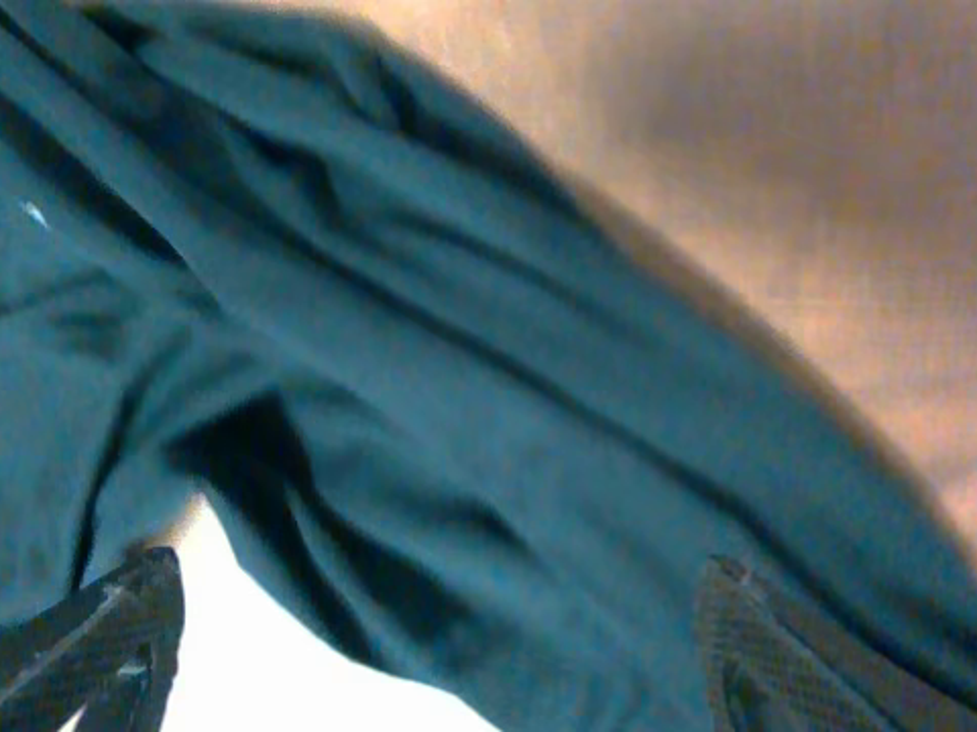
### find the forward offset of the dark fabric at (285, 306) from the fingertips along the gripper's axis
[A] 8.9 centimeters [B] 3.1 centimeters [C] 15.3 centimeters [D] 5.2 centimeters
C

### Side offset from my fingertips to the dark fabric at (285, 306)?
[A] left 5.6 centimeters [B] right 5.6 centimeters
A

